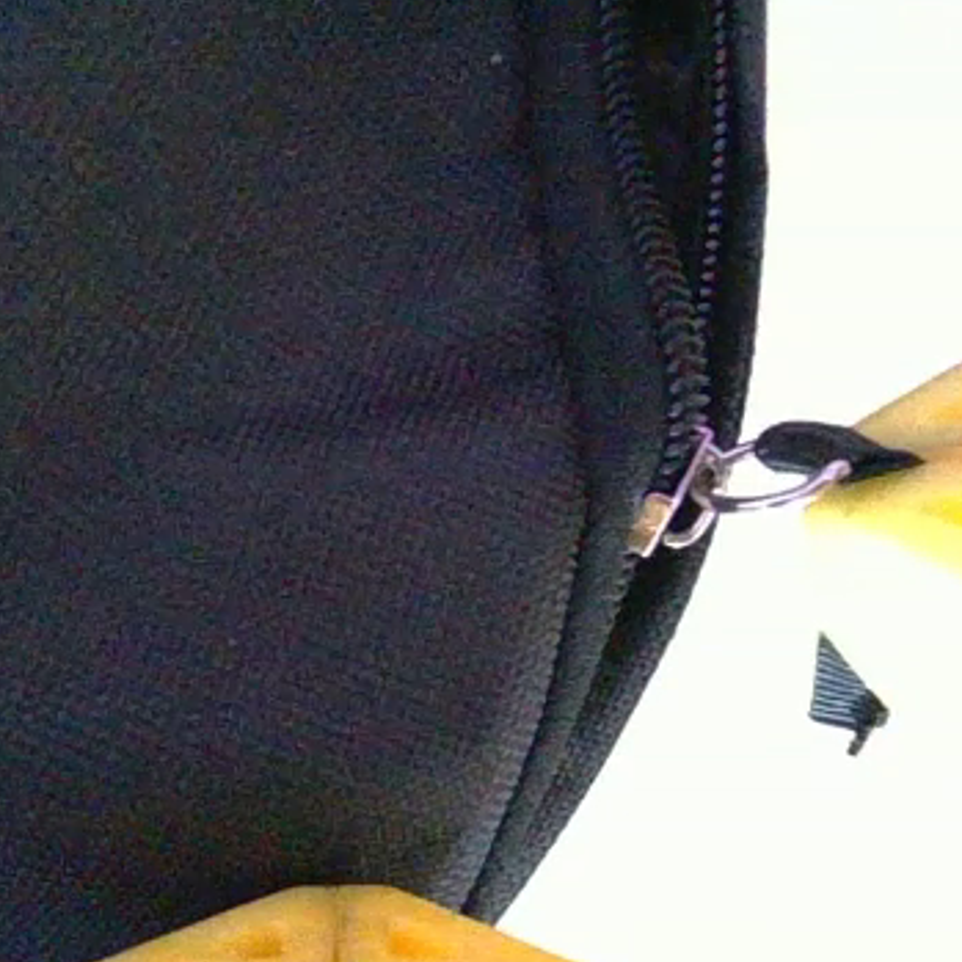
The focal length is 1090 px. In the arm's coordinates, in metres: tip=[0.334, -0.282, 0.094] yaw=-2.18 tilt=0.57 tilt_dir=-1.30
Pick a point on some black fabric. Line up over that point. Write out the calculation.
Black fabric: pixel (53, 412)
Going straight down, the gripper lands at: (337, 872)
Gap right in the image ≈ -0.021 m
Gap up in the image ≈ 0.040 m
Image right, in the arm's axes = (cos(yaw), sin(yaw)) = (cos(-2.18), sin(-2.18)) = (-0.572, -0.820)
Image up, in the arm's axes = (-sin(yaw), cos(yaw)) = (0.820, -0.572)
Move = gap right × image right + gap up × image up = -0.021 × (-0.572, -0.820) + 0.040 × (0.820, -0.572) = (0.045, -0.006) m
Target = tip + move = (0.334, -0.282) + (0.045, -0.006) = (0.379, -0.288) m
Length of the move = √(0.045² + (-0.006)²) = 0.045 m
Lined up before moving (within 0.02 m)? 0.045 ≥ 0.02, so no
